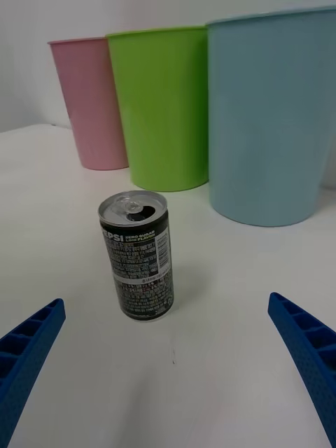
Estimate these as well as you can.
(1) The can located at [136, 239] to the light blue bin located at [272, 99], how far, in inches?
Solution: Around 7.9 in, point to point.
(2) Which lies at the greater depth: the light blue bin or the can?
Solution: My answer is the light blue bin.
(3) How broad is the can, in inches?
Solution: Something like 1.9 in.
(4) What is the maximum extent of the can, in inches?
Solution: My estimate is 4.4 in.
